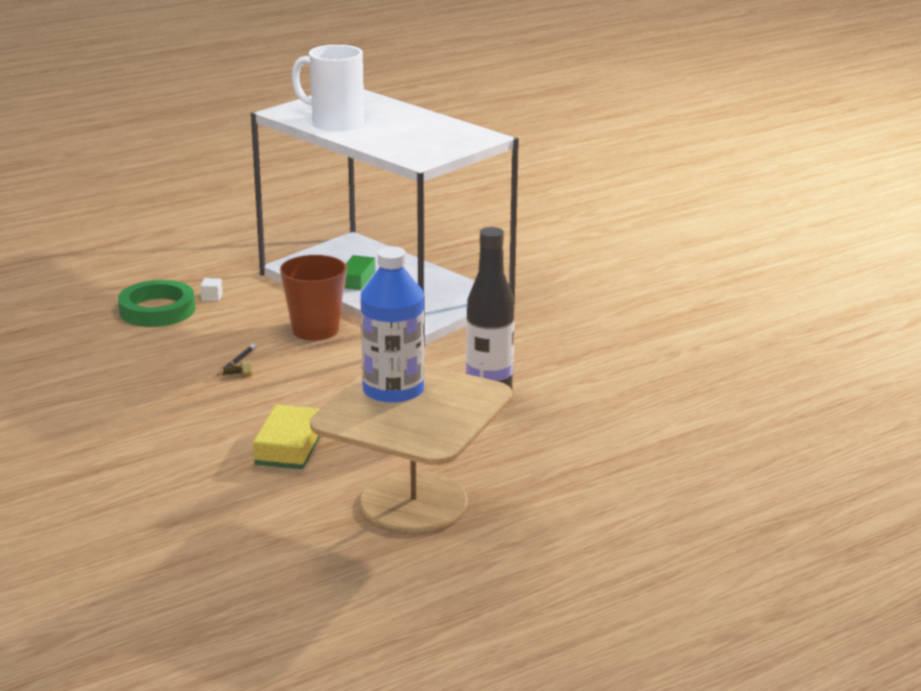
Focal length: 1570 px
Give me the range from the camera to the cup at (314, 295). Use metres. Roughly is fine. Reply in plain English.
Estimated at 2.1 m.
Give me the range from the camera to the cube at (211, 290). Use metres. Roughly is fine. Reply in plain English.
Estimated at 2.3 m.
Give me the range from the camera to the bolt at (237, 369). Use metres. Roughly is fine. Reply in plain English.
Estimated at 2.1 m.
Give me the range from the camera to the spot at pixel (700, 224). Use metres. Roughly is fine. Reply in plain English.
Estimated at 2.5 m.
